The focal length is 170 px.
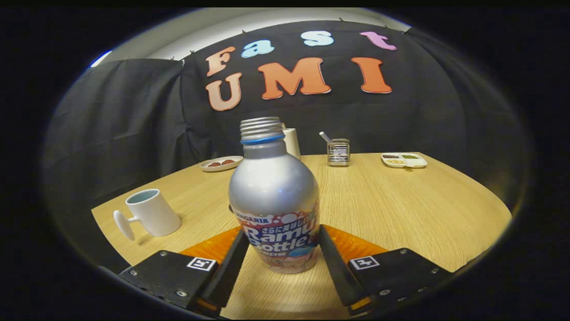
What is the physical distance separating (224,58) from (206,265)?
1.326 meters

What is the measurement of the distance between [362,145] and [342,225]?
76.6cm

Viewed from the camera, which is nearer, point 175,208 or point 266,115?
point 175,208

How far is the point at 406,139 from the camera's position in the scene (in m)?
0.779

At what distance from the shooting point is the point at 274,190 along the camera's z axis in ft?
0.336

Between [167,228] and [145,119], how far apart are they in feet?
3.282

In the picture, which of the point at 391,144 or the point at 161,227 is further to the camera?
the point at 391,144

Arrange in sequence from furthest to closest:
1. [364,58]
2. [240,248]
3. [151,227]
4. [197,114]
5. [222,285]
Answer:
[197,114] > [364,58] > [151,227] > [240,248] > [222,285]

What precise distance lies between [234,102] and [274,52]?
18.53 inches

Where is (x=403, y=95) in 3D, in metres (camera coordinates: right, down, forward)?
(0.675, -0.440, 0.699)

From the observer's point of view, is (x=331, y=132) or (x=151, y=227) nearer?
(x=151, y=227)

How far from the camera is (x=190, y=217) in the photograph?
0.989 feet

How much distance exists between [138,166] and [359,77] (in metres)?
1.426

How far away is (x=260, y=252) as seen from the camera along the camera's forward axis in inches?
5.00

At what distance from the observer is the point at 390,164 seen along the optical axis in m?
0.459

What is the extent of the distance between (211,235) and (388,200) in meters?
0.341

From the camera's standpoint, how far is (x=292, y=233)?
0.367 ft

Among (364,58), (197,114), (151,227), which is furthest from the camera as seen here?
(197,114)

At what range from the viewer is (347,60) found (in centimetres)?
73.4

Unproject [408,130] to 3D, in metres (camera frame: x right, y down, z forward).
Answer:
(0.716, -0.213, 0.758)

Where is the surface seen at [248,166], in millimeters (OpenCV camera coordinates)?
(-25, 4, 113)

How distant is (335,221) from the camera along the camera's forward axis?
9.95 inches

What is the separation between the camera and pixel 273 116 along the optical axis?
992mm
